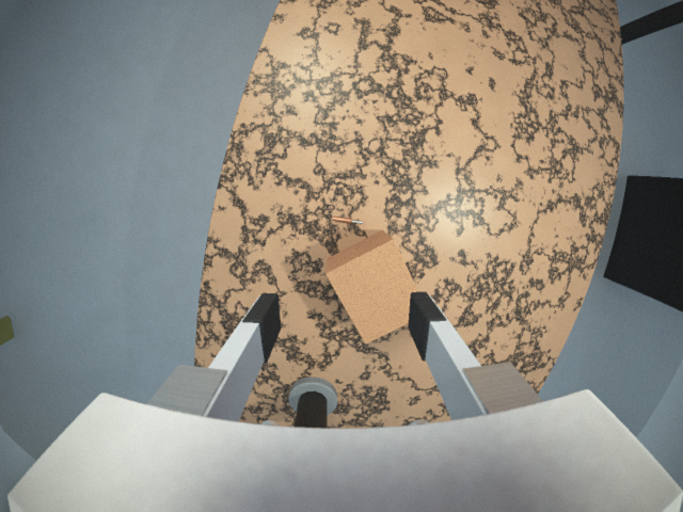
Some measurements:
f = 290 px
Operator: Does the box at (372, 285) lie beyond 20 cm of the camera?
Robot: Yes
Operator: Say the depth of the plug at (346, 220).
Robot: About 43.6 cm
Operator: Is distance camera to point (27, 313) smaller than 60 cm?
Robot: No
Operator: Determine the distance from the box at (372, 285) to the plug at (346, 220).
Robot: About 11.4 cm
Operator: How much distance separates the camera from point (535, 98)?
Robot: About 40.1 cm
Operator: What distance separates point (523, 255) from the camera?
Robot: About 46.3 cm
